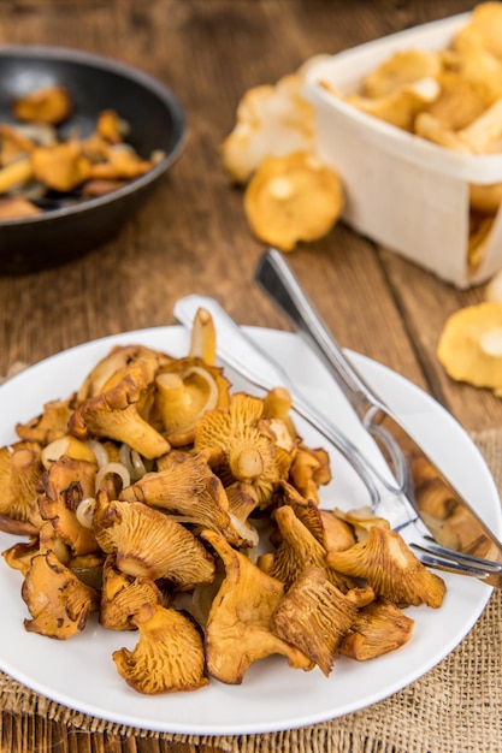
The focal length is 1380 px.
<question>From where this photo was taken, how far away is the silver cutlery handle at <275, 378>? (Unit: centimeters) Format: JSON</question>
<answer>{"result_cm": 46.7}</answer>
